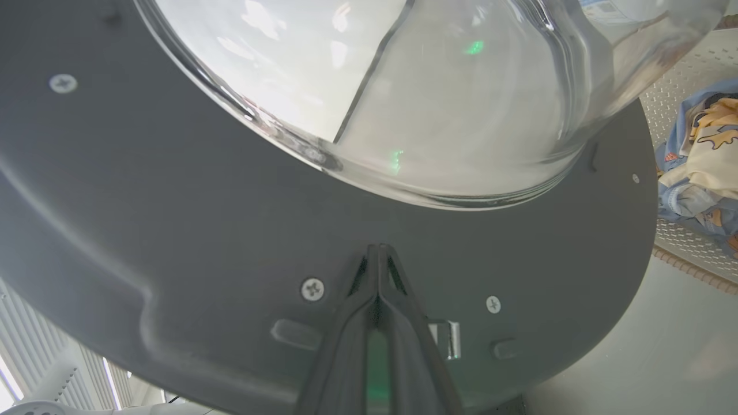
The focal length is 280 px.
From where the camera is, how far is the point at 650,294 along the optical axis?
40.2 cm

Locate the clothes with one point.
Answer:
[697, 162]

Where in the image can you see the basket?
(692, 75)
